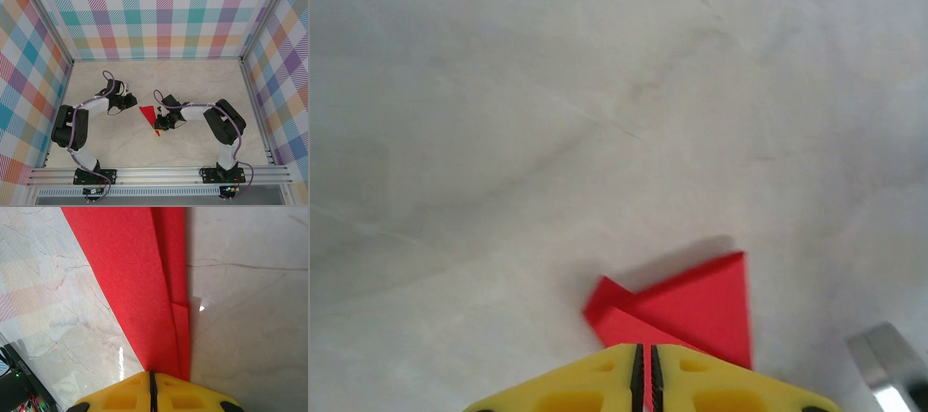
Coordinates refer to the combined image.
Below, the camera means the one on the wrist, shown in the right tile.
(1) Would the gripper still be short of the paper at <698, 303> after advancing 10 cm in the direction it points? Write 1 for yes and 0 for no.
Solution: 0
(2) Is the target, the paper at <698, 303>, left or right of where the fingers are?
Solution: Right.
